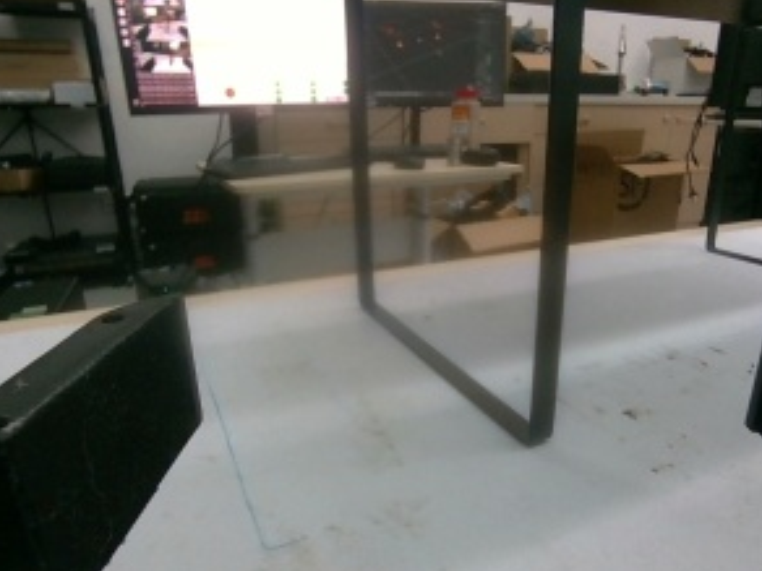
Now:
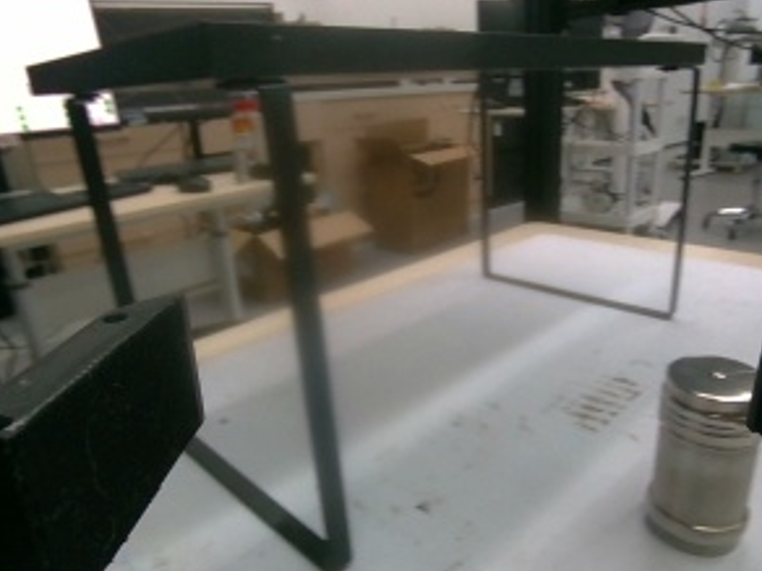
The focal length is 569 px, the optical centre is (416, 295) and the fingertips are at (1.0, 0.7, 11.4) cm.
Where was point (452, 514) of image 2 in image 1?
[664, 426]
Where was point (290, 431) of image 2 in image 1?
[494, 333]
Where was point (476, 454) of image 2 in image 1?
[693, 384]
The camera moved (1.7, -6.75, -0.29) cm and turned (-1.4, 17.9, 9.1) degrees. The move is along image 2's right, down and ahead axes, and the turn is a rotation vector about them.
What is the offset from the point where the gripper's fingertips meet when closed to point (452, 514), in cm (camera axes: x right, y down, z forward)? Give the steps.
Match in image 1: (664, 426)
Lens distortion: small
Without the rotation = (664, 426) rotated by (1.4, -17.9, -9.1) degrees = (487, 377)
Disparity in y = 377 − 514 = -137 px
Pixels from centre = 377 − 295 = 82 px
Depth = (focal length × move down − pixels from centre × move ahead) / disparity = (569 × (-6.75) − 82 × (-0.29)) / (-137) = (-3840.75 − (-23.78)) / (-137) = -3816.97 / (-137) = 27.9 cm
Right of the camera = (x − centre x) × depth / focal length = (452 − 416) × 27.9 / 569 = 1.8 cm
Down from the camera = (y − centre y) × depth / focal length = (514 − 295) × 27.9 / 569 = 10.7 cm
From the fingertips = (right, down, depth) − fingertips = (1.8, 10.7, 27.9) − (1.0, 0.7, 11.4) = (0.8, 10.0, 16.5) cm
Would the fingertips close on that exact spot? no
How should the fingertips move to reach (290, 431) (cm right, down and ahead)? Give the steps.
Match in image 1: (494, 333)
Lens distortion: small
Without the rotation = (494, 333) rotated by (1.4, -17.9, -9.1) degrees = (319, 321)
Disparity in y = 321 − 431 = -110 px
Pixels from centre = 321 − 295 = 26 px
Depth = (focal length × move down − pixels from centre × move ahead) / disparity = (569 × (-6.75) − 26 × (-0.29)) / (-110) = (-3840.75 − (-7.54)) / (-110) = -3833.21 / (-110) = 34.8 cm
Right of the camera = (x − centre x) × depth / focal length = (290 − 416) × 34.8 / 569 = -7.7 cm
Down from the camera = (y − centre y) × depth / focal length = (431 − 295) × 34.8 / 569 = 8.3 cm
From the fingertips = (right, down, depth) − fingertips = (-7.7, 8.3, 34.8) − (1.0, 0.7, 11.4) = (-8.7, 7.6, 23.4) cm
Would the fingertips close on that exact spot? no
